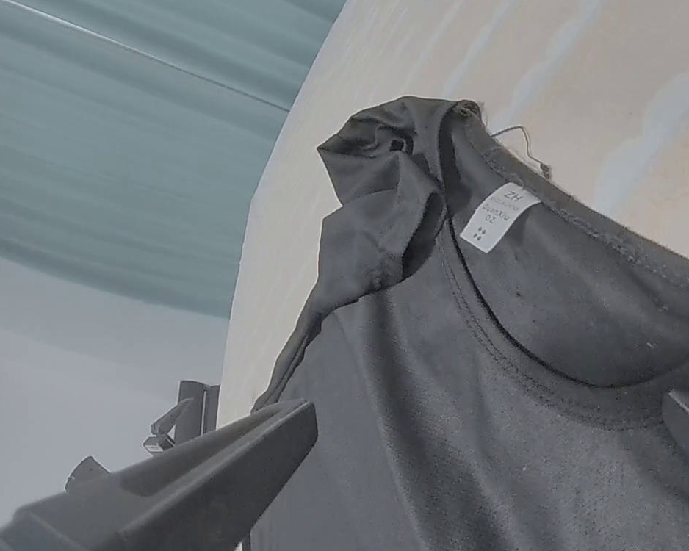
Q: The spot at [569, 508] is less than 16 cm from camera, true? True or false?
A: true
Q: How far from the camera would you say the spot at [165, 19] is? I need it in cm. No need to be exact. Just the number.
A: 129
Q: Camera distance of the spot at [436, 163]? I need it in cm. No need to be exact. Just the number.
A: 18
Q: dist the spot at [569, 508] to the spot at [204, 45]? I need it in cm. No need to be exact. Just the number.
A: 172
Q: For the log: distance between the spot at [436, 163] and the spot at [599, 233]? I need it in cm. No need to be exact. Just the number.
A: 10
